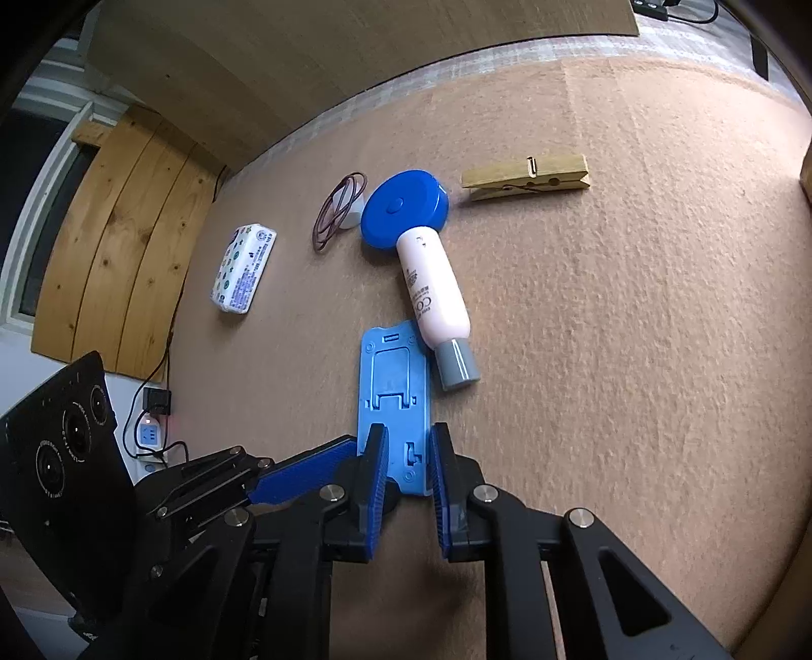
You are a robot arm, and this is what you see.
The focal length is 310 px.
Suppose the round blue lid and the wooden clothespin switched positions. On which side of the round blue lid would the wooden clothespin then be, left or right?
left
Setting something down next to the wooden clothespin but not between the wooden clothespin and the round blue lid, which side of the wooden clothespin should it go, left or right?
right
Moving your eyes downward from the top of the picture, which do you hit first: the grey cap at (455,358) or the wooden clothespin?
the wooden clothespin
